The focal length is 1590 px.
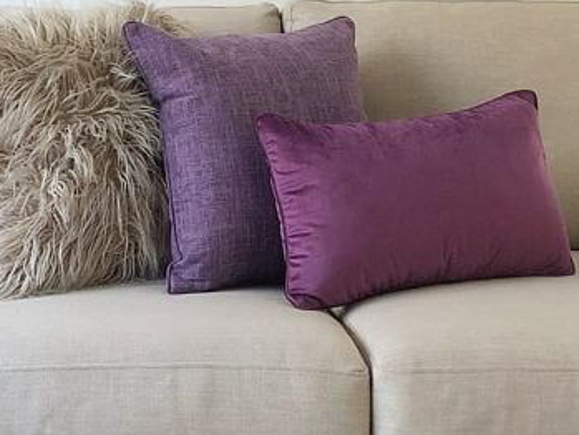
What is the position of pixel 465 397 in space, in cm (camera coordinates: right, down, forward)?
(22, 23, 208)

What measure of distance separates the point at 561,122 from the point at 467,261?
494 mm

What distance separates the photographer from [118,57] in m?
2.48

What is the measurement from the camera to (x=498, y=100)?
255 centimetres

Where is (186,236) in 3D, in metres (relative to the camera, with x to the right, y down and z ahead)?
(-0.15, 0.03, 2.39)

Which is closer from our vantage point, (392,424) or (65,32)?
(392,424)

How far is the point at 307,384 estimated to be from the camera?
81.3 inches

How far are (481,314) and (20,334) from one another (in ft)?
2.06

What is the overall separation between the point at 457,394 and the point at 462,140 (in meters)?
0.50

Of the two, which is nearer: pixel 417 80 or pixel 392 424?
pixel 392 424

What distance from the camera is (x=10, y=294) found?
2.29 meters

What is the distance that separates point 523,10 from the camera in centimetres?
287

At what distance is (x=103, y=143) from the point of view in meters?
2.39

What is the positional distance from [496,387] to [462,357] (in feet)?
0.19

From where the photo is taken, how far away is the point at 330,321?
2.25m

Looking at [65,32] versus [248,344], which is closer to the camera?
[248,344]

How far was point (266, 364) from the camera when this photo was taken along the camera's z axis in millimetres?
2071

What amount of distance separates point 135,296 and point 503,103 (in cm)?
66

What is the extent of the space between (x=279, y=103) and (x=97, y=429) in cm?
66

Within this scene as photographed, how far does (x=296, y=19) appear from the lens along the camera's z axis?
9.18 ft

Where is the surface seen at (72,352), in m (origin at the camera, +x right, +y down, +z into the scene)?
(-0.28, 0.18, 2.04)
